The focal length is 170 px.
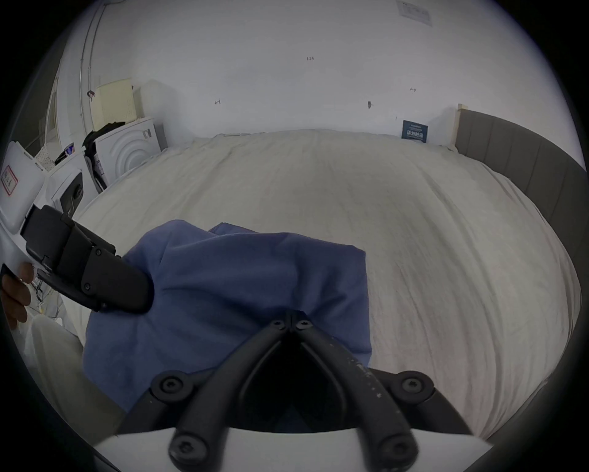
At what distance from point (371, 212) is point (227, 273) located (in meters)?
0.195

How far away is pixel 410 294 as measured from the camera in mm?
131

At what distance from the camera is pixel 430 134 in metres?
0.760

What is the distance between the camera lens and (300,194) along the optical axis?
26.2cm

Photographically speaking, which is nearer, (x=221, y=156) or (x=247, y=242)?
(x=247, y=242)

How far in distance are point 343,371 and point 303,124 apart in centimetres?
116.0

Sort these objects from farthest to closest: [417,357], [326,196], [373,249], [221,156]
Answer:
[221,156], [326,196], [373,249], [417,357]

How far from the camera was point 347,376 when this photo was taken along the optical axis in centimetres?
4.7

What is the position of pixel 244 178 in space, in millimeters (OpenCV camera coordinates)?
(-97, -113, 321)

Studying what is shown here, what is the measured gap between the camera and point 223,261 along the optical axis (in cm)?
12.3

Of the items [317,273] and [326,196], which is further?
[326,196]

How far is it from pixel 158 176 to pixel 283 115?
0.829 meters

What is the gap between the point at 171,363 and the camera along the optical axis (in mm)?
83

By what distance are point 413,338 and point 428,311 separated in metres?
0.031

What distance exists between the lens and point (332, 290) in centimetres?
11.9

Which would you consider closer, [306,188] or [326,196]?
[326,196]

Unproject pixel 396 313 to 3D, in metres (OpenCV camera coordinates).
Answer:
(0.085, 0.064, 0.121)

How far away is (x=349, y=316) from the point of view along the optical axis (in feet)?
0.358

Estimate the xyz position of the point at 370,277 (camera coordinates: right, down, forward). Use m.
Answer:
(0.071, 0.038, 0.152)

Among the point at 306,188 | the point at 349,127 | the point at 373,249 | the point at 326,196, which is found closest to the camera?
the point at 373,249

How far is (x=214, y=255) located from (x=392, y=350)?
6.06 inches

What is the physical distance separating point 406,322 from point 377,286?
0.138 feet

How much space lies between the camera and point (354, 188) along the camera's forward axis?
0.274m
